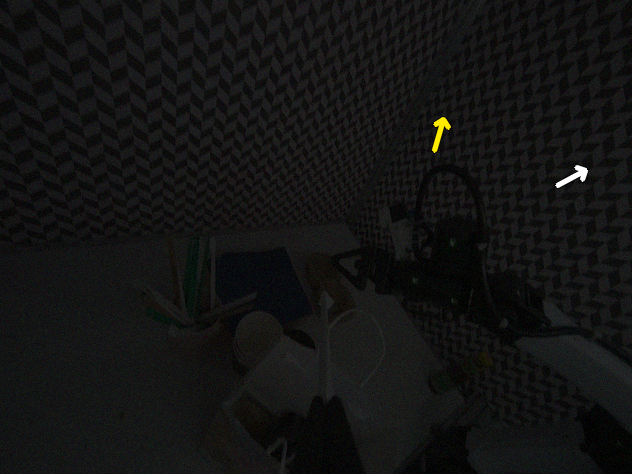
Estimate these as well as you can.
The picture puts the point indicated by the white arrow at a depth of twenty-three inches.
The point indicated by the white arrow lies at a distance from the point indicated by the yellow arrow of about fourteen inches.
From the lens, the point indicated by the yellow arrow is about thirty-three inches away.
